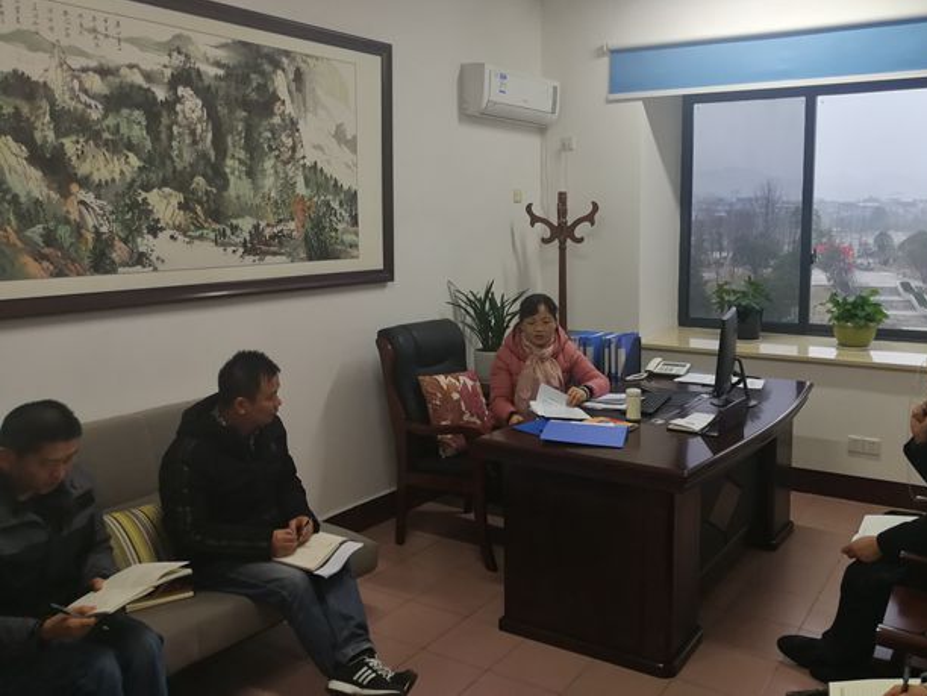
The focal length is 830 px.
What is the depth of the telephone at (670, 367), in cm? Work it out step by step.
Opposite edges: (646, 365), (689, 371)
Actual span across the line of sight ≈ 23.5 cm
Span in the image = √((689 - 646)² + (371 - 365)²) = 43 px
Depth = focal length · actual span / span in the image = 830 · 23.5 / 43 = 453.6 cm
